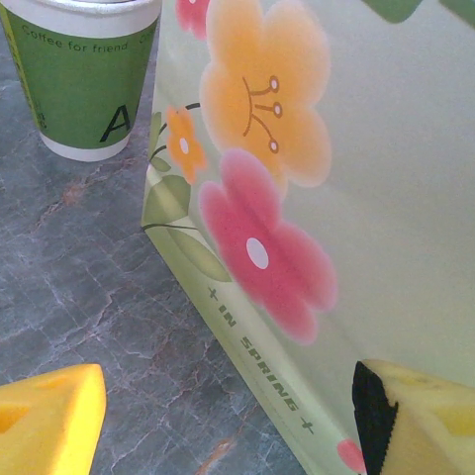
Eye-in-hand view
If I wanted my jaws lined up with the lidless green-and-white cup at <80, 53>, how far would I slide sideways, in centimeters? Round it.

7 centimeters to the left

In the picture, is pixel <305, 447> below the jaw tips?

yes

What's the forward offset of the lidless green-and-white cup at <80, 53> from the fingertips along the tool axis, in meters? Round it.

0.13 meters

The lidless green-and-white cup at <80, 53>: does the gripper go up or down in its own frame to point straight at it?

up

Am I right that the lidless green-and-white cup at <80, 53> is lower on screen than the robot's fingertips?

no

